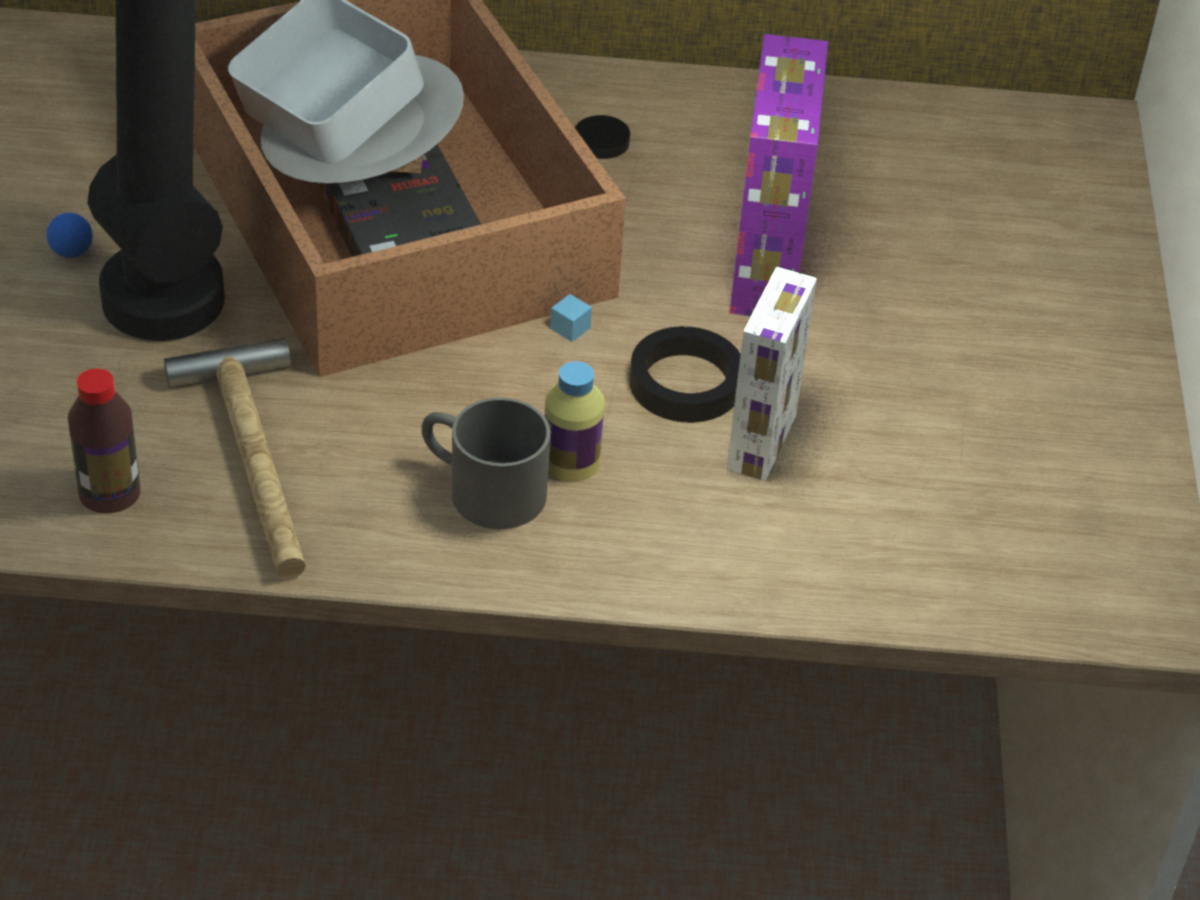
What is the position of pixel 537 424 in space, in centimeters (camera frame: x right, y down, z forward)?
(-5.4, -2.2, 206.3)

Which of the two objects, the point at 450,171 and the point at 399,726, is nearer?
the point at 450,171

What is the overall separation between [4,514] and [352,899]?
0.971 metres

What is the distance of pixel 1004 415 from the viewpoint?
2.195 m

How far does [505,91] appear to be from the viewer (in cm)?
238.0

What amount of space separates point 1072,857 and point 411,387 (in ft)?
3.002

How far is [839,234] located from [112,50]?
31.09 inches

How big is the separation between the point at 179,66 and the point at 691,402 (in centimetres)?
53.3

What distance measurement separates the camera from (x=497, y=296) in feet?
7.260

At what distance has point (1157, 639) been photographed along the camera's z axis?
2011mm

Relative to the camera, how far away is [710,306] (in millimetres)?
2281

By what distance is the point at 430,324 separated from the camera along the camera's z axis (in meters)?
2.200

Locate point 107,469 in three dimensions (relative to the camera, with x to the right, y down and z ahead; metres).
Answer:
(-0.412, 0.016, 2.014)

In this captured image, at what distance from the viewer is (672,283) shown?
7.554 ft

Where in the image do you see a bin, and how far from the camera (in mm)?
(326, 77), 2354 mm

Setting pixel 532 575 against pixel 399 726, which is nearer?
pixel 532 575

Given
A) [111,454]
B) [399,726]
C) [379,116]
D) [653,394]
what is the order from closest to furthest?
1. [111,454]
2. [653,394]
3. [379,116]
4. [399,726]

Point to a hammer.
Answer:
[249,433]

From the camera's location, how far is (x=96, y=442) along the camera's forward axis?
1.991m
